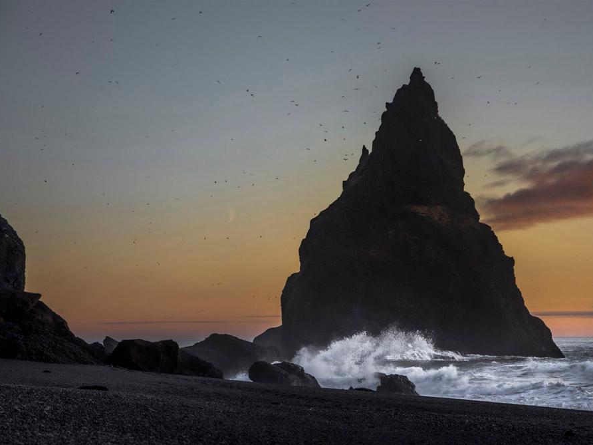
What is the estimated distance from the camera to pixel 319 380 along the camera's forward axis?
1699 inches

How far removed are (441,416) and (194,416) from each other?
6.51m

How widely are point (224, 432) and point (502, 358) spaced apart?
7634 centimetres

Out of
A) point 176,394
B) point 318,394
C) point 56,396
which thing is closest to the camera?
point 56,396

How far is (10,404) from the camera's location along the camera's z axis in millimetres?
10829

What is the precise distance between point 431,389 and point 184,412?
2497 cm

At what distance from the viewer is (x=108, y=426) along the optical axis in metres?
10.2

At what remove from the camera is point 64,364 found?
2299 cm

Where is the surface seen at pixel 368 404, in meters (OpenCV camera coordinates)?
(2.21, 5.58, 16.82)

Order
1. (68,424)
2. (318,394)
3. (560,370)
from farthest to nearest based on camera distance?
(560,370) → (318,394) → (68,424)

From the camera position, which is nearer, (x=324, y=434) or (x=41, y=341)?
(x=324, y=434)

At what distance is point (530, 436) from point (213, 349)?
43.9m

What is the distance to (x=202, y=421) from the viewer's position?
11587 mm

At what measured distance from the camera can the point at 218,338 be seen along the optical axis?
55.7 m

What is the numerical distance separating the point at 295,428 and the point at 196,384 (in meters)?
9.23

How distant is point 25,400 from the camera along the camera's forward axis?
11.4m

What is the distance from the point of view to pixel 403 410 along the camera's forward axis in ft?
51.9

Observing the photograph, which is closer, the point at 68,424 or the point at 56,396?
the point at 68,424

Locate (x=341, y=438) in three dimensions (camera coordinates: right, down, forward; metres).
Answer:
(0.93, 4.44, 11.33)

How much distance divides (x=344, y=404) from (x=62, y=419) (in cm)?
860

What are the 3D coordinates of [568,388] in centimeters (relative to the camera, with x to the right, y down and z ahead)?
(1374, 841, 2760)

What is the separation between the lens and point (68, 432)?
9.51m

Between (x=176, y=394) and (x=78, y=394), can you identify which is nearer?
(x=78, y=394)
